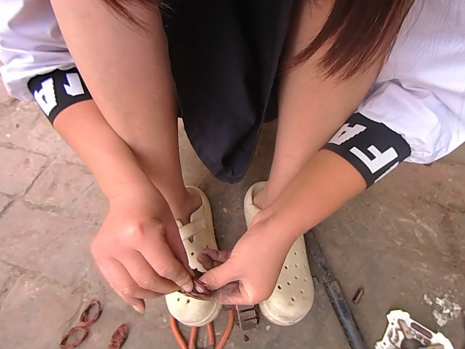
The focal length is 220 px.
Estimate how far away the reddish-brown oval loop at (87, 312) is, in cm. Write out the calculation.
Edges: (99, 300), (81, 323)
True size ≈ 5.2 cm
Size in pixels = sqrt((99 - 81)^2 + (323 - 300)^2) = 29 px
Distance = focal length * true size / size in pixels = 220 * 5.2 / 29 = 39.4 cm
